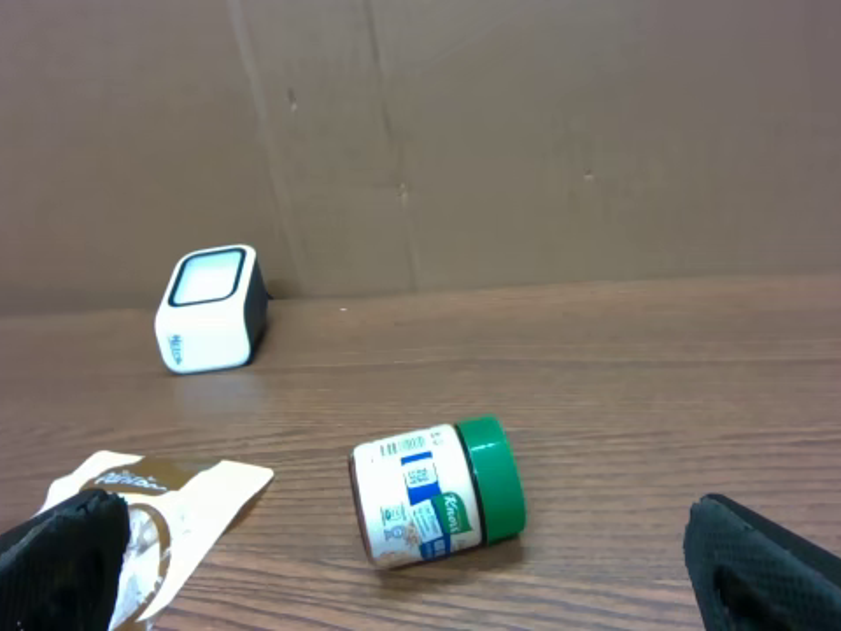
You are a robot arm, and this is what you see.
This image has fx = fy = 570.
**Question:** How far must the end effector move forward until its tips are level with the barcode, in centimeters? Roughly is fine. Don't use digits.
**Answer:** seventeen centimetres

